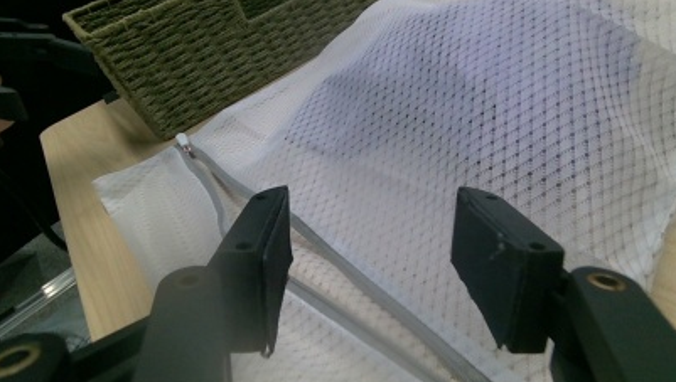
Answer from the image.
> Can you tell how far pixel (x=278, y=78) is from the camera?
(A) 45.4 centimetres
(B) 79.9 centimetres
A
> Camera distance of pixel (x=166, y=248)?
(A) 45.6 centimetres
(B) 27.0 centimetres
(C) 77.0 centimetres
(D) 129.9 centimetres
B
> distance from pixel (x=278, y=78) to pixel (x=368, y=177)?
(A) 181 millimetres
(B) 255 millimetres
B
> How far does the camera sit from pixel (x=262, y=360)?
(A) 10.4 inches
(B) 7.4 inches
B
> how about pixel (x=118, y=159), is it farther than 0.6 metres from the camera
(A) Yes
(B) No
B
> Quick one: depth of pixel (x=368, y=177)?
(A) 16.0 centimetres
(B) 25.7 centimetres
B
